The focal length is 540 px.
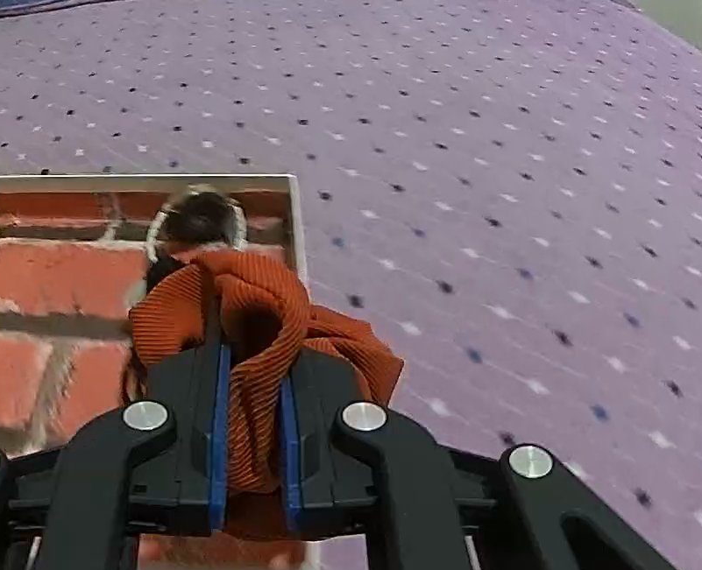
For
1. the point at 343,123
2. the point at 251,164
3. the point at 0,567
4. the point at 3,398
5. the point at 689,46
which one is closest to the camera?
the point at 0,567

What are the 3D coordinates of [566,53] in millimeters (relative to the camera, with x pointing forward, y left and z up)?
(625, -295, 282)

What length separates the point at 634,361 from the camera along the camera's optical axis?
0.883 feet

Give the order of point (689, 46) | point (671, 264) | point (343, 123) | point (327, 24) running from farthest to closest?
1. point (689, 46)
2. point (327, 24)
3. point (343, 123)
4. point (671, 264)

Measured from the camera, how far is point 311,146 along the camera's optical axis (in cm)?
41.5

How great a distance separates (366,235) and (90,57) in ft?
1.49

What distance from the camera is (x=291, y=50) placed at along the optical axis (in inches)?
22.97

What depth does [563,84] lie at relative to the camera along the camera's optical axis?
541 mm

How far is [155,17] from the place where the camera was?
69.3 centimetres

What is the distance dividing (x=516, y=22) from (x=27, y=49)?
2.341 feet

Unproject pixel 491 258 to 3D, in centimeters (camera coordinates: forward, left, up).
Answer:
(32.7, -8.7, 1.4)

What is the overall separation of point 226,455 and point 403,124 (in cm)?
41.2

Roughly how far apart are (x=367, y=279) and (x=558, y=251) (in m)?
0.13

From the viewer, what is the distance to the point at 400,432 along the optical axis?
7.9 centimetres

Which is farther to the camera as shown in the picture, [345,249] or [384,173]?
[384,173]

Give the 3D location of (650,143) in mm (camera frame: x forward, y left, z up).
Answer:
(450, -292, 117)

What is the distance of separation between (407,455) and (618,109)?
0.55 m

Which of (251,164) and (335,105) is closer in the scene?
(251,164)

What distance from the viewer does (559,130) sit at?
0.46 metres

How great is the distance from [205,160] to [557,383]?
0.956 feet

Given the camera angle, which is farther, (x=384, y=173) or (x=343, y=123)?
(x=343, y=123)

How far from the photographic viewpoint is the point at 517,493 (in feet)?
0.22

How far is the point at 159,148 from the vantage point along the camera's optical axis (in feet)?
1.30
